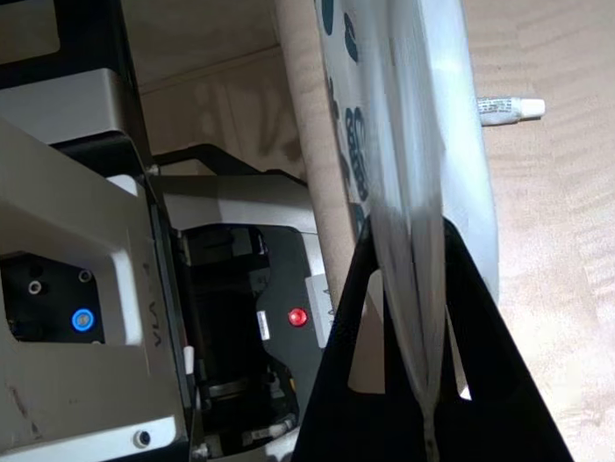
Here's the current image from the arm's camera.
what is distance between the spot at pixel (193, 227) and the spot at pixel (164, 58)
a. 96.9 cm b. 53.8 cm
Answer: b. 53.8 cm
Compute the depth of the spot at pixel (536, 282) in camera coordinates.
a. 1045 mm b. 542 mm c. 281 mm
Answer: c. 281 mm
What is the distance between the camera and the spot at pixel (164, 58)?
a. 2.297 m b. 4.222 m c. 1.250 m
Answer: c. 1.250 m
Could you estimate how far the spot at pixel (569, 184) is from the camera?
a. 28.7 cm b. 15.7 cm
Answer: a. 28.7 cm
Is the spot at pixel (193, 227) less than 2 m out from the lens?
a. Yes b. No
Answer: a. Yes
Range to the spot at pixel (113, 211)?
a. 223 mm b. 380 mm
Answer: b. 380 mm
